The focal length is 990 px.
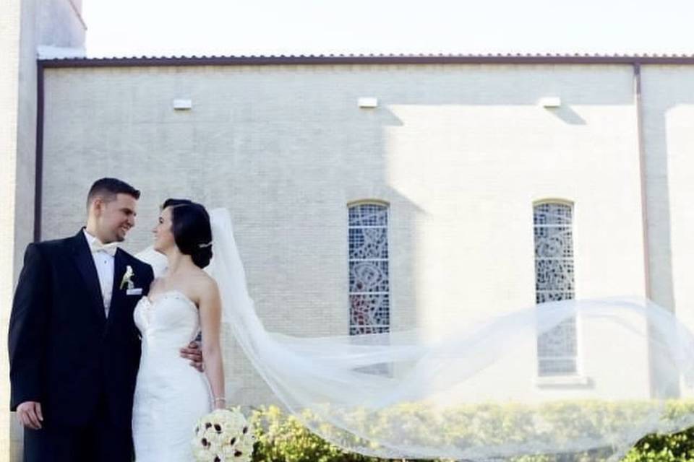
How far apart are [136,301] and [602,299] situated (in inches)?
118

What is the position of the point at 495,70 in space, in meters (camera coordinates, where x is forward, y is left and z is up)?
(15.07, -2.26, 2.44)

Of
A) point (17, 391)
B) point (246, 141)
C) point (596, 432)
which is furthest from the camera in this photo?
point (246, 141)

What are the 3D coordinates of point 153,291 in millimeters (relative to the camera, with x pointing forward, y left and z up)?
(5301, 1033, -322)

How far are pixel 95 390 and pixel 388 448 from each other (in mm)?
2046

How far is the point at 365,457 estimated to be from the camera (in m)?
10.9

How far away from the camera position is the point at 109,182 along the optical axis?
5312 mm

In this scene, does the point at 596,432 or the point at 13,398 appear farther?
the point at 596,432

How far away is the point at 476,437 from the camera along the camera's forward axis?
6.68 meters

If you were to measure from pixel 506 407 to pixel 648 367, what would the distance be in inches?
42.1

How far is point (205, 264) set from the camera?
17.5 feet

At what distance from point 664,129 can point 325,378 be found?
10.5m

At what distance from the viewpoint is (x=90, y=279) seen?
208 inches

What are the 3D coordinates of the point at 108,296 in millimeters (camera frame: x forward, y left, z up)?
(5316, 1280, -350)

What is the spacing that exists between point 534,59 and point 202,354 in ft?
35.9

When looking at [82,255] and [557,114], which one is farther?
[557,114]

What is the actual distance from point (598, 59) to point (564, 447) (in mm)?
9907

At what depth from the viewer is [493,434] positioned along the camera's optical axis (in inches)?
263

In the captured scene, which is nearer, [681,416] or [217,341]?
[217,341]

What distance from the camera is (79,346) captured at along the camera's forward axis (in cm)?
518

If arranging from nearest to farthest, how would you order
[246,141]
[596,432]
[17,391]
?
1. [17,391]
2. [596,432]
3. [246,141]

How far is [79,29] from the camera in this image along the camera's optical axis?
59.0 ft

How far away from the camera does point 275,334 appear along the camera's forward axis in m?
6.52
